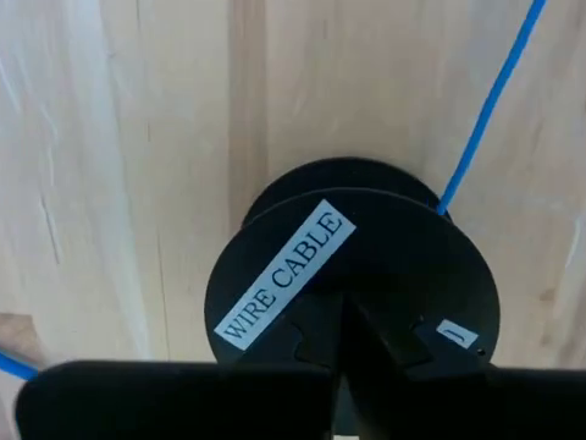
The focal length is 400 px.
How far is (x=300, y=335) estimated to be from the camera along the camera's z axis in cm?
6.7

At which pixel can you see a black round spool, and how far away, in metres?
(353, 281), 0.090 metres

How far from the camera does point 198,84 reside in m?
0.108

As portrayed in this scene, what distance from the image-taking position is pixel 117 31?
105mm

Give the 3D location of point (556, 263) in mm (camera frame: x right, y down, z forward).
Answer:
(78, 13, 116)

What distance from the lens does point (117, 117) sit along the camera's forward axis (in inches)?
4.43

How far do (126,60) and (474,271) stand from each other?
10.3 cm

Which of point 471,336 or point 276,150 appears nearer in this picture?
point 471,336

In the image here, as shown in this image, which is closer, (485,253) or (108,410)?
(108,410)

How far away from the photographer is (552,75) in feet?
0.327

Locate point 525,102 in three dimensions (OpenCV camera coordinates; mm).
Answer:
(61, -31, 102)

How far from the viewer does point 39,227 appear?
0.127 meters

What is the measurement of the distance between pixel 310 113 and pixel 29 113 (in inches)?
3.20

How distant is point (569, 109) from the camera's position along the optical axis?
102 mm

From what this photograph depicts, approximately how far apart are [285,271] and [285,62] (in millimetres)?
55

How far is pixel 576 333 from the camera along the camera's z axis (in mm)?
124

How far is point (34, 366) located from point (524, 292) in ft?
0.572

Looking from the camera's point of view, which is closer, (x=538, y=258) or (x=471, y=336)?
(x=471, y=336)
